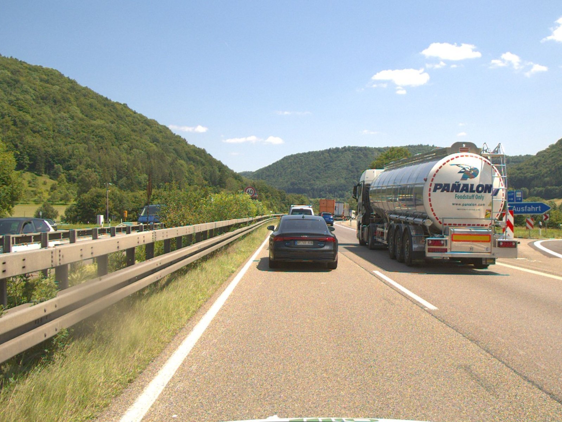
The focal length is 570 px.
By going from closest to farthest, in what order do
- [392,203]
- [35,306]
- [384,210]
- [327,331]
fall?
[35,306] → [327,331] → [392,203] → [384,210]

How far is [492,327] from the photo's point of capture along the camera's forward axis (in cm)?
744

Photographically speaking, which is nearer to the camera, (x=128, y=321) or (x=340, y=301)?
(x=128, y=321)

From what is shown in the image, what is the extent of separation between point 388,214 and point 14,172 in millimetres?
47057

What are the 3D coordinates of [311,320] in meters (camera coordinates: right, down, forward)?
(0.42, 1.46, 7.91)

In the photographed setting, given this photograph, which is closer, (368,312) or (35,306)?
(35,306)

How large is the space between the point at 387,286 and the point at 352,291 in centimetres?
124

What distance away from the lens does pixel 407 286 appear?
1162 cm

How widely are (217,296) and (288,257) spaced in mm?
4580

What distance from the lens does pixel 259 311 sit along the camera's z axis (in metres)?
8.67

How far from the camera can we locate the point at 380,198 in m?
23.3

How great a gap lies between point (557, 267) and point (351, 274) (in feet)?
21.6

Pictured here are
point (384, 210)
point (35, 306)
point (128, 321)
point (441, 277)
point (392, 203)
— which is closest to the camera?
point (35, 306)

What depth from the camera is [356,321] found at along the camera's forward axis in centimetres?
785

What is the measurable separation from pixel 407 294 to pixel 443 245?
4.17 metres

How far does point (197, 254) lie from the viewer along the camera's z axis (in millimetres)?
12428

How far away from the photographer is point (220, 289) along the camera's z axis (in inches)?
434

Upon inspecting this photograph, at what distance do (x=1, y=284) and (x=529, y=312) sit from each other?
7239mm

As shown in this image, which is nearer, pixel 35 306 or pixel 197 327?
pixel 35 306

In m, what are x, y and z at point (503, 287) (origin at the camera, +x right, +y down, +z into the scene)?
(4.65, 1.51, 11.66)

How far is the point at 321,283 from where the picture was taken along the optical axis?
40.1 ft

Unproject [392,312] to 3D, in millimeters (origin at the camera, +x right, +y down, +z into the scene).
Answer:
(1700, 1473, 8578)

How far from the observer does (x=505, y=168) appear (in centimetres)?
1473
